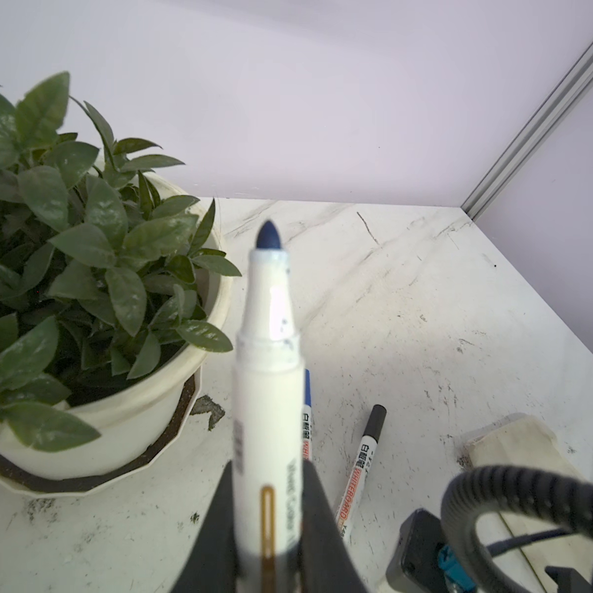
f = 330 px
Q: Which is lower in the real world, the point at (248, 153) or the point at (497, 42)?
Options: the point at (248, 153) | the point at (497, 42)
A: the point at (248, 153)
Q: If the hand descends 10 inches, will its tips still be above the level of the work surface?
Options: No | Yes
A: No
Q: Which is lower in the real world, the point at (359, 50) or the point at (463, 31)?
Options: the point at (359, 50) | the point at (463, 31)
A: the point at (359, 50)
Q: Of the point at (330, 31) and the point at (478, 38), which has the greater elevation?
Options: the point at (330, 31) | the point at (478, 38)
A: the point at (478, 38)
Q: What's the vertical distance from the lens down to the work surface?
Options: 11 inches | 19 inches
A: 11 inches
